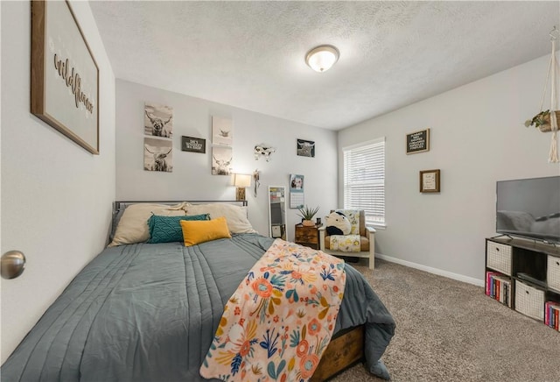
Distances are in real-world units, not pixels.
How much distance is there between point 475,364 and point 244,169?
10.2 ft

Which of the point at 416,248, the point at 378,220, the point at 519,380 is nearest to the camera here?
the point at 519,380

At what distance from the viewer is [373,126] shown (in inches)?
147

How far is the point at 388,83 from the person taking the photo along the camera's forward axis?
2596mm

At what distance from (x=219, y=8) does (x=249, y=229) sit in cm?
217

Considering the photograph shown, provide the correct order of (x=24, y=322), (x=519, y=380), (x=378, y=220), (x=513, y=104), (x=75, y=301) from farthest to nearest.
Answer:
1. (x=378, y=220)
2. (x=513, y=104)
3. (x=519, y=380)
4. (x=75, y=301)
5. (x=24, y=322)

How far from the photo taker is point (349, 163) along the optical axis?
4.25m

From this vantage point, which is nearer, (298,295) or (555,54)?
(298,295)

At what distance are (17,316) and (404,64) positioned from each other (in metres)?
3.25

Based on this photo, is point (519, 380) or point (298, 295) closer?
point (298, 295)

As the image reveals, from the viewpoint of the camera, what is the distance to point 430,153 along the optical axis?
2971 millimetres

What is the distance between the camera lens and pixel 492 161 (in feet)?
7.96

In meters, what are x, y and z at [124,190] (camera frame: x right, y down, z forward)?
(-1.92, -0.01, 2.56)

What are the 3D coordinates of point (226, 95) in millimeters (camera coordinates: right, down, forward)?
(-754, -1342, 2893)

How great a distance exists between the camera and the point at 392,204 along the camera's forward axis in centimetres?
346

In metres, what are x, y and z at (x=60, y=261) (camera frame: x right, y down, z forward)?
(-1.14, 0.37, 1.07)

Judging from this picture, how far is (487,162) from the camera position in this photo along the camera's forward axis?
96.8 inches

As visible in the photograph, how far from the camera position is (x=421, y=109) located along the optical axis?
10.0ft

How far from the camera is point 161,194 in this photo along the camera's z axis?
108 inches

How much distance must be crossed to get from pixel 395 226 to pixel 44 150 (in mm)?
3942

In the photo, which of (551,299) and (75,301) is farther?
(551,299)

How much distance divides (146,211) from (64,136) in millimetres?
1237

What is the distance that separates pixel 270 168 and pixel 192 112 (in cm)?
147
